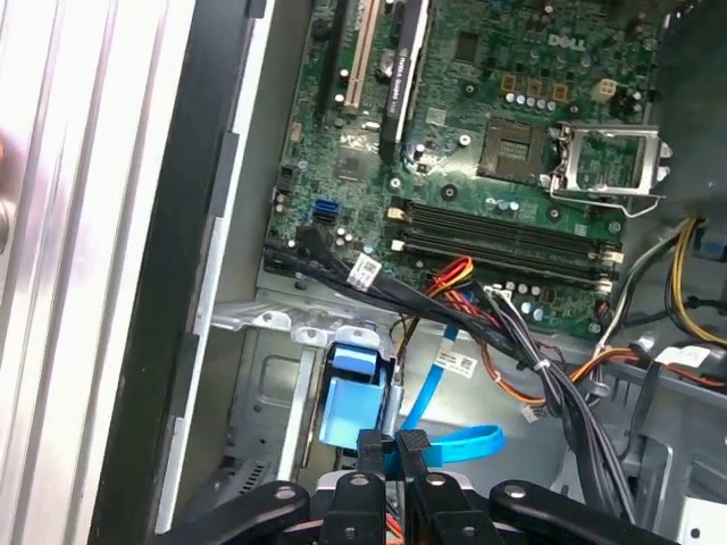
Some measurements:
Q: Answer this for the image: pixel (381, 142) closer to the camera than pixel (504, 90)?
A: Yep
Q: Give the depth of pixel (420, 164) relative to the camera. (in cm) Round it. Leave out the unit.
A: 32
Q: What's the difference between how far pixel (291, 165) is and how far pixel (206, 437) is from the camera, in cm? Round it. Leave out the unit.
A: 5
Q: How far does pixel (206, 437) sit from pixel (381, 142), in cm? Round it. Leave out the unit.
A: 20
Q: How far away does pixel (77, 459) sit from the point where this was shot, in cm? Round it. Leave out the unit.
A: 34
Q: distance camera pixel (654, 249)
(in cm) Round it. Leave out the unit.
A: 31
